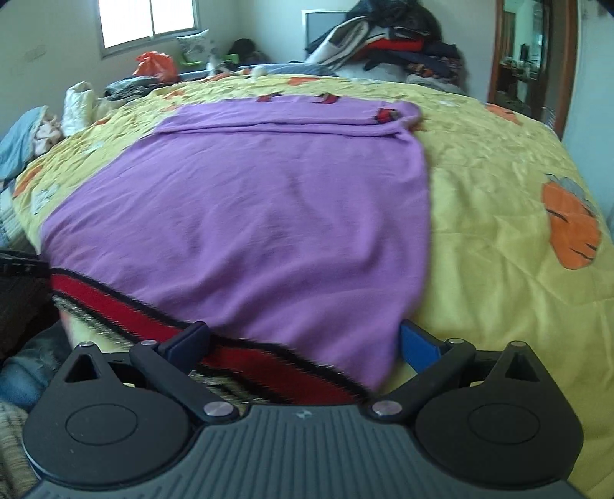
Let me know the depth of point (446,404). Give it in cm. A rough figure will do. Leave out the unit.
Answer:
5
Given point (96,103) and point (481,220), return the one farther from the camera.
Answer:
point (96,103)
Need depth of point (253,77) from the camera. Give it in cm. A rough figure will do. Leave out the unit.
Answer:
89
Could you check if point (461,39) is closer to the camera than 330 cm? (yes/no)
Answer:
Yes
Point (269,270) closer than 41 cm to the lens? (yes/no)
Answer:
Yes
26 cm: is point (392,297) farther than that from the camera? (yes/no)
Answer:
No
